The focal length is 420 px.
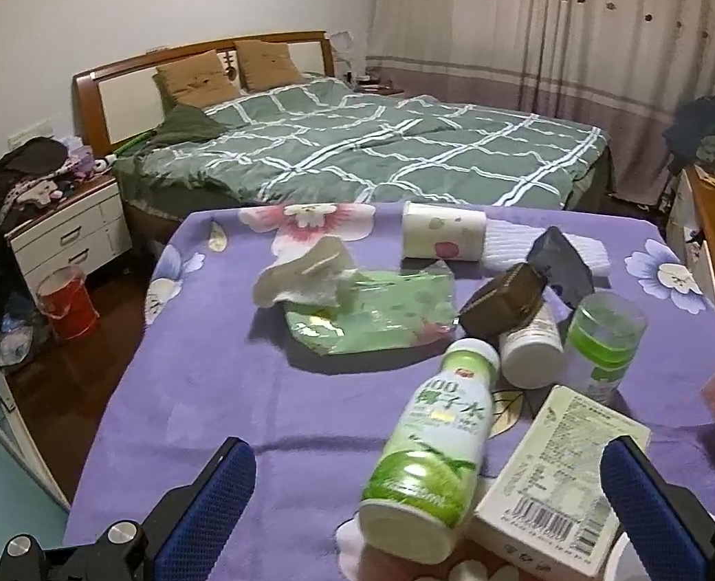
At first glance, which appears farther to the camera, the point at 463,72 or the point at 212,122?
the point at 463,72

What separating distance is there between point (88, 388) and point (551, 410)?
61.76 inches

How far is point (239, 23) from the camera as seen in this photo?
2279 millimetres

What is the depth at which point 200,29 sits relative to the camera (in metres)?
2.096

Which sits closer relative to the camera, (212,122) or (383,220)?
(383,220)

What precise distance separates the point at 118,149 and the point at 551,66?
9.366ft

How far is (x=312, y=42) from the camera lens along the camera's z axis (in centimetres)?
275.4

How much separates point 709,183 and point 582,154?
702 mm

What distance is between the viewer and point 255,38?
2401 mm

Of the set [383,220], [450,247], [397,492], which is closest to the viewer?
[397,492]

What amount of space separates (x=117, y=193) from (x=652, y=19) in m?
3.385

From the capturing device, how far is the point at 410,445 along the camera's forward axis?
198mm

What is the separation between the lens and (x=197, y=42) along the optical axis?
6.969ft

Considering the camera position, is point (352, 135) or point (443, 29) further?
point (443, 29)

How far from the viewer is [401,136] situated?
1591 millimetres

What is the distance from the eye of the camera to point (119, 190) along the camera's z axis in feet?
5.640

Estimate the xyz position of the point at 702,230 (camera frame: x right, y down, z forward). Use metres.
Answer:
(1.206, -0.248, 1.127)

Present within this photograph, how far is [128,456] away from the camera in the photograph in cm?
25.5

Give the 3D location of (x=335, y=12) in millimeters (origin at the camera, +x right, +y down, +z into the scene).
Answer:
(-256, -2219, 2847)

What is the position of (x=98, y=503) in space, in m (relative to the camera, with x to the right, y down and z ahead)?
(-0.183, 0.136, 0.221)

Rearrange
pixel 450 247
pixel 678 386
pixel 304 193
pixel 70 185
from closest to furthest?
pixel 678 386 < pixel 450 247 < pixel 304 193 < pixel 70 185

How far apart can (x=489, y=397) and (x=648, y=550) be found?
175 mm
